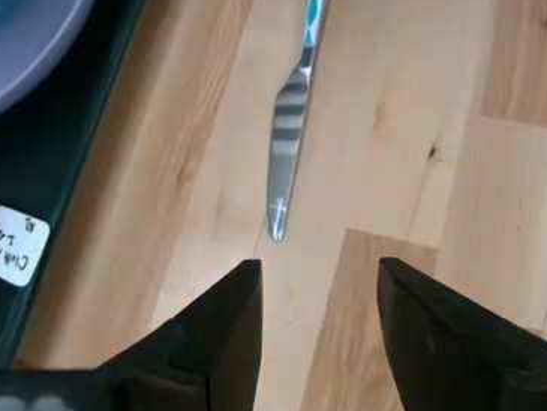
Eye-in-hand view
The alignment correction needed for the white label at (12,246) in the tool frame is 16 centimetres left and 6 centimetres down.
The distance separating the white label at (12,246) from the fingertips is 22 centimetres.
